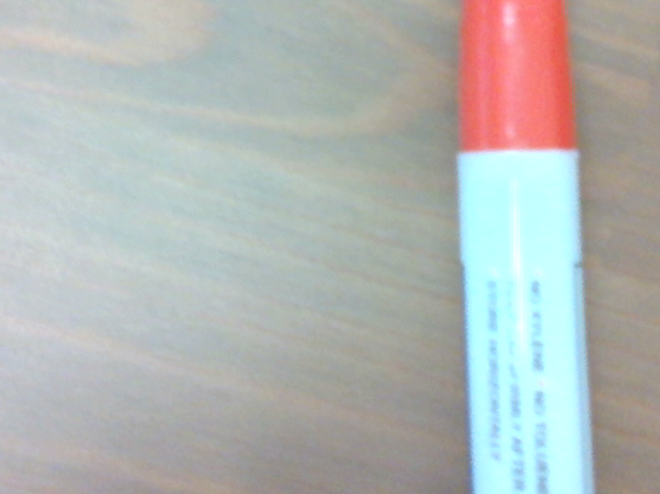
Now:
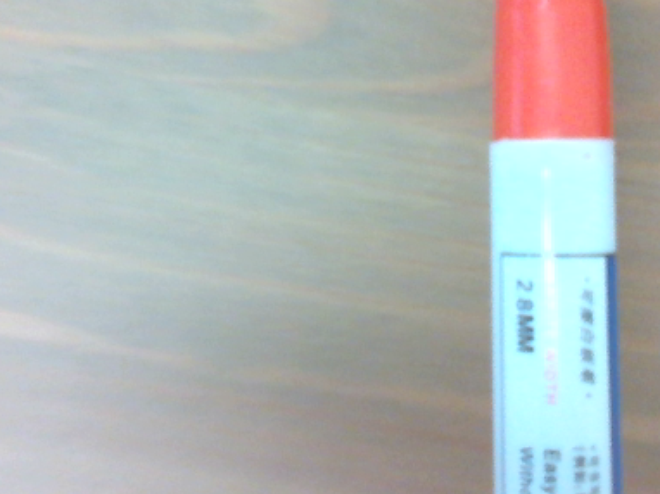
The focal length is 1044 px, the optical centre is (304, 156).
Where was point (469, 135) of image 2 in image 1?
[348, 189]
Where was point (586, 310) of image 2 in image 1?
moved
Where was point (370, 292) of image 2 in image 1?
[214, 360]
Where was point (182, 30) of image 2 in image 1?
[35, 28]
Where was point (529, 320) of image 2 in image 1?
moved
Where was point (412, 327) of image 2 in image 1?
[258, 407]
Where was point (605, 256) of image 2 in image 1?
moved
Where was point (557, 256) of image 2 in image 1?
moved
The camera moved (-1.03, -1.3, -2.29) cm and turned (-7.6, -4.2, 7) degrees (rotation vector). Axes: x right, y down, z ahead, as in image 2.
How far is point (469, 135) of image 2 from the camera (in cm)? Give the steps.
In image 1: (348, 189)
Lens distortion: small
With the camera's turn undone = (348, 189) rotated by (7.6, 4.2, -7) degrees = (421, 40)
Parallax in y = 40 - 135 = -95 px
Pixels from centre = 40 - 156 = -116 px
Depth = (focal length * move down - pixels from centre * move ahead) / parallax = (1044 * (-1.3) - (-116) * (-2.29)) / (-95) = (-1357.2 - 265.64) / (-95) = -1622.84 / (-95) = 17.1 cm
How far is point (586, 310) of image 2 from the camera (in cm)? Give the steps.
In image 1: it moved, so can't triangulate
Depth by eye: about 14.0 cm
